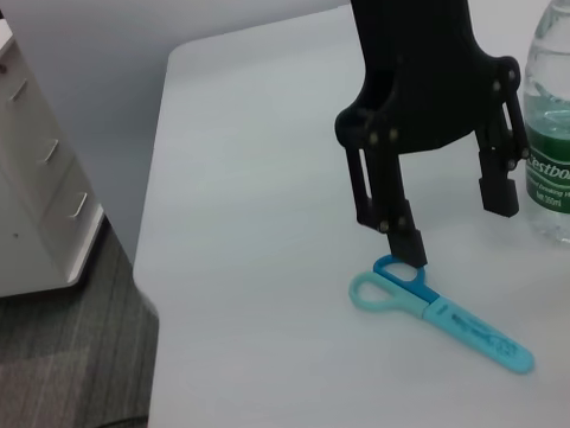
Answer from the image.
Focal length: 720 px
depth of the spot at x=469, y=275
I need it in mm. Digits only.
439
Estimate the distance from the camera to the spot at x=421, y=421. I need it in mm. Digits only.
368
Work out how far the spot at x=498, y=39 is from the spot at x=488, y=80. I need it in mm. Digits only.
340
Along the viewing direction, how far away is the spot at x=102, y=106 in mm? Digits only.
866
whats closer to the camera the spot at x=527, y=321 or the spot at x=498, y=39
spot at x=527, y=321
